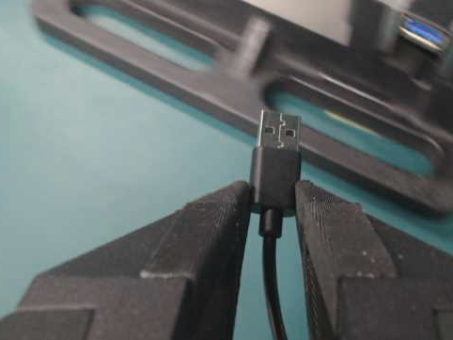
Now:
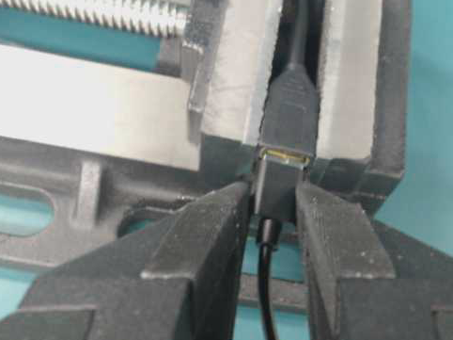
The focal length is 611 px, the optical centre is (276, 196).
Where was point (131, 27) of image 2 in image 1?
out of view
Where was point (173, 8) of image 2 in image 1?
out of view
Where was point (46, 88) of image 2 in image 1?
out of view
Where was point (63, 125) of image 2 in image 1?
out of view
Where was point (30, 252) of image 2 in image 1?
[191, 83]
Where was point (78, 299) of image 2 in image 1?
on the gripper
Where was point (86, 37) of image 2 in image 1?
out of view
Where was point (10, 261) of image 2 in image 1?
[174, 85]
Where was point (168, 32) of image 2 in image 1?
out of view
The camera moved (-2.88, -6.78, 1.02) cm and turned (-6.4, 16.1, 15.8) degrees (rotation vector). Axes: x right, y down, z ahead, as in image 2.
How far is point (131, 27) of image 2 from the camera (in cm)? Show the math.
Same point in image 1: out of view, so can't triangulate
Depth ≈ 21.0 cm
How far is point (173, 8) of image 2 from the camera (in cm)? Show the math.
Same point in image 1: out of view, so can't triangulate
Depth ≈ 21.0 cm
